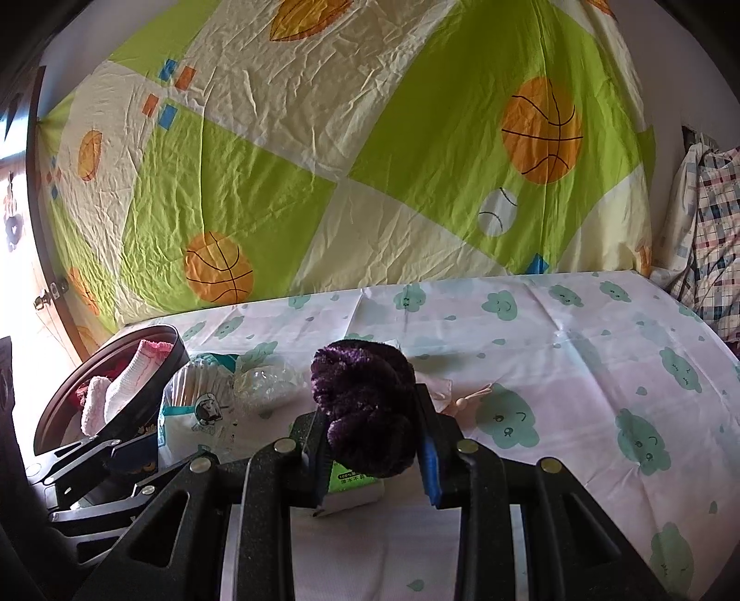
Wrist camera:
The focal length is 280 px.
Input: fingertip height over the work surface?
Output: 3.0 inches.
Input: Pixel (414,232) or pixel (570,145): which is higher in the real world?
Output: Pixel (570,145).
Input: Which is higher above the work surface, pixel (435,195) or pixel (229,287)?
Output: Pixel (435,195).
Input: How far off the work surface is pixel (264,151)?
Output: 9.5 inches.
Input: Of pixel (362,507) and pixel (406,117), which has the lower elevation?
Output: Pixel (362,507).
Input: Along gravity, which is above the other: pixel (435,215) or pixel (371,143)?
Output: Pixel (371,143).
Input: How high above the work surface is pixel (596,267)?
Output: 0.0 inches.
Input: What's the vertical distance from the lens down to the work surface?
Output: 6.7 inches.
